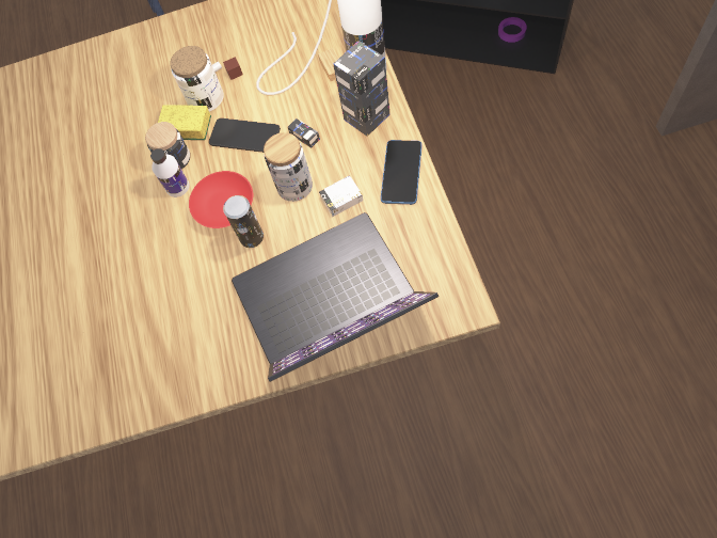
further back: point column 648, row 282 or the phone at column 242, row 135	point column 648, row 282
less depth (point column 588, row 67 vs point column 102, row 84)	point column 102, row 84
the block at column 328, row 61 depth value (metres)	1.60
the sponge at column 187, row 120 observed depth (metres)	1.55
farther target (point column 371, row 20, point column 202, row 459)	point column 202, row 459
point column 236, row 184 camera range (metres)	1.49
camera depth of point column 610, row 429 (metres)	2.07
